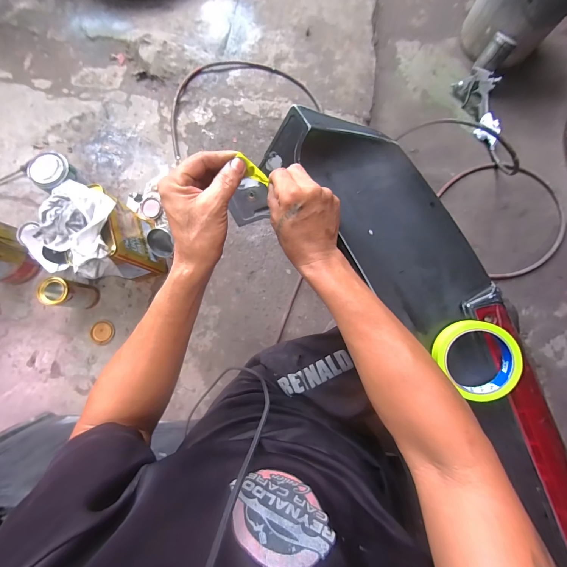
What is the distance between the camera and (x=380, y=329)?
0.287 metres

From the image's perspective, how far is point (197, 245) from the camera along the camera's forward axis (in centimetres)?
27.8

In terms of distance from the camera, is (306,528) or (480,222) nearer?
(306,528)

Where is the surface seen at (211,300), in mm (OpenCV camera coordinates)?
(-220, 51, 814)

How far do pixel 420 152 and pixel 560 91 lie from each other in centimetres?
55.0

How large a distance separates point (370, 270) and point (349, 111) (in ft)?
2.558

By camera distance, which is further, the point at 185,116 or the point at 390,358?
the point at 185,116

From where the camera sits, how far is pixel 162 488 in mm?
200

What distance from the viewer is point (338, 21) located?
37.24 inches

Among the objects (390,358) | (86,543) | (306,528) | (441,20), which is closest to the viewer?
(86,543)

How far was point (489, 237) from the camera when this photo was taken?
2.975 feet

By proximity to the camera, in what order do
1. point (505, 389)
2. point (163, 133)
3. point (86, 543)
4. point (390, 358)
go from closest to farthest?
point (86, 543) < point (390, 358) < point (505, 389) < point (163, 133)

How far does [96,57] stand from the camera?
3.017ft

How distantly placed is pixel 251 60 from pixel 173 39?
26.6 centimetres

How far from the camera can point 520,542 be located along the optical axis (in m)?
0.195

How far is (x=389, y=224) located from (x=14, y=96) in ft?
4.098

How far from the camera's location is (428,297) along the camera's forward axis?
362 millimetres

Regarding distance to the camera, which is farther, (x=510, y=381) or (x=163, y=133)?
(x=163, y=133)

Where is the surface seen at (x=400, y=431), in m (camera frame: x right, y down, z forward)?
(0.118, 0.149, 0.271)

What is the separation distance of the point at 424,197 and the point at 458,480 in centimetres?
32.0

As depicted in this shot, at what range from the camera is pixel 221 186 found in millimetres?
279

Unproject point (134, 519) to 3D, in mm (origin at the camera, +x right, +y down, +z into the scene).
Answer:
(-98, 157, 178)

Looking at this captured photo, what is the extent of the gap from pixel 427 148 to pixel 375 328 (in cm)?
91.4
